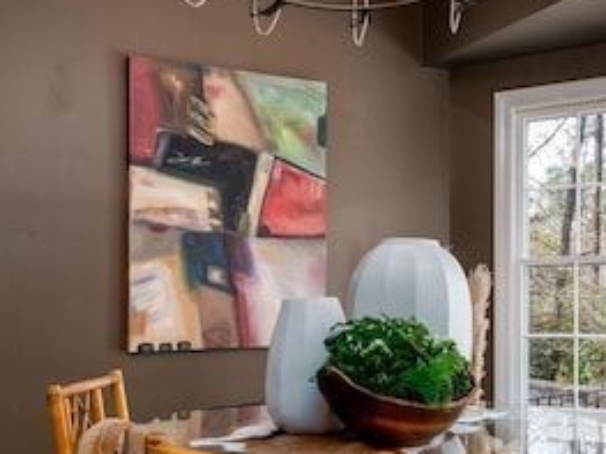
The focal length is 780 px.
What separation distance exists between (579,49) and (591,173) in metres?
0.61

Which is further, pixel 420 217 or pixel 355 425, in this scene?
pixel 420 217

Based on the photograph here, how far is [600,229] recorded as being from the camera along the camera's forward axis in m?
3.85

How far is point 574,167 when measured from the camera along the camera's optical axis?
3967mm

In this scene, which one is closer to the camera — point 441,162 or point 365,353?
point 365,353

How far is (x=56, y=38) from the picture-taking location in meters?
3.27

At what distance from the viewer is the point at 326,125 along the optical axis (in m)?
3.82

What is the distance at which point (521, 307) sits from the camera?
4008mm

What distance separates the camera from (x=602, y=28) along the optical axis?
12.0ft

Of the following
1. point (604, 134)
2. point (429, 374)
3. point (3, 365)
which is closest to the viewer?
point (429, 374)

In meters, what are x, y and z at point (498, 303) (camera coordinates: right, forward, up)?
(1.03, 4.02, -0.40)

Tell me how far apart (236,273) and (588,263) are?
1767mm

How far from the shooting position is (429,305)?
6.89 ft

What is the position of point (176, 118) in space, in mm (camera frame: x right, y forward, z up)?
(-540, 3420, 453)

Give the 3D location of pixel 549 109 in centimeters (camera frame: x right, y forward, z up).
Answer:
(127, 403, 59)

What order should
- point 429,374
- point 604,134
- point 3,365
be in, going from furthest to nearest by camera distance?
point 604,134
point 3,365
point 429,374

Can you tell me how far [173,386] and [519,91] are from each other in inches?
90.4

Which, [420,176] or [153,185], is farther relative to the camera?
[420,176]

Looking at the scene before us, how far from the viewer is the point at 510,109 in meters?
4.11

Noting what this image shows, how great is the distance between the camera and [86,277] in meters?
3.23

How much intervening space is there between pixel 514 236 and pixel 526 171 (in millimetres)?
348

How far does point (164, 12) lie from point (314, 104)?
0.79 m

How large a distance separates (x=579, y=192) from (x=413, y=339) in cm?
250
